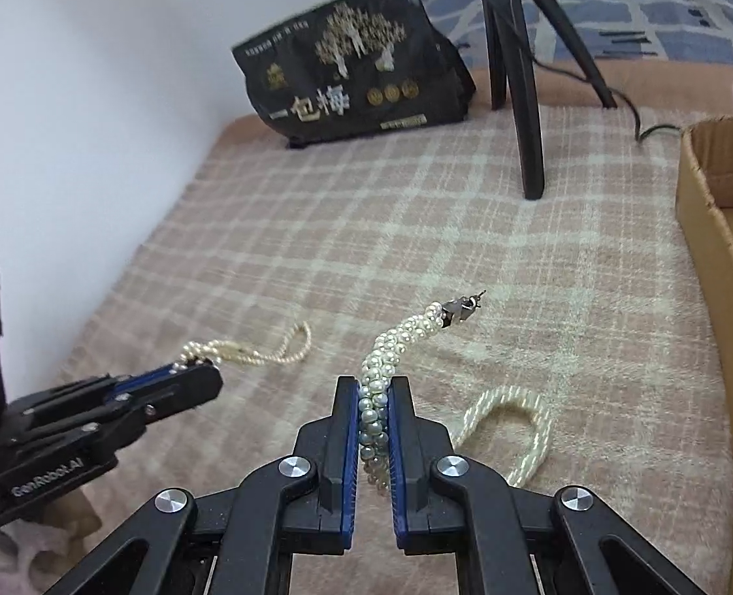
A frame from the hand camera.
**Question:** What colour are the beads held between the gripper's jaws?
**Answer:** Pearly white

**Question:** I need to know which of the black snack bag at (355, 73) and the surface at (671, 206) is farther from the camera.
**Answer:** The black snack bag at (355, 73), it's more distant.

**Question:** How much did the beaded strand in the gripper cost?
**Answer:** Can't tell from the photo

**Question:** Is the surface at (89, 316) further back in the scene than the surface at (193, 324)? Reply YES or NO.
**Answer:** YES.

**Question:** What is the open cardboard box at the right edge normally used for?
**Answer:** Storing or carrying things

